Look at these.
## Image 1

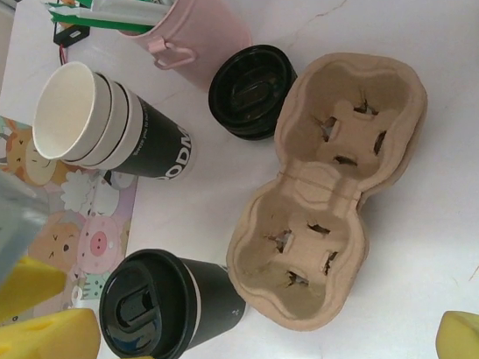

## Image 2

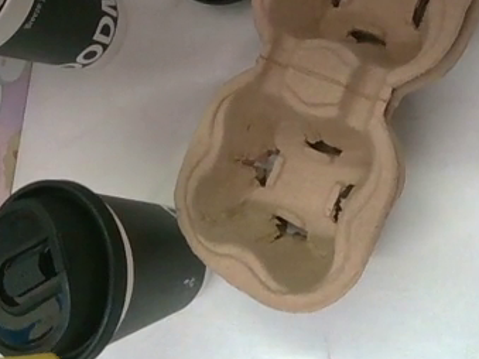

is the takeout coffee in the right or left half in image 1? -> Left
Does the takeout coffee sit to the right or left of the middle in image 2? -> Left
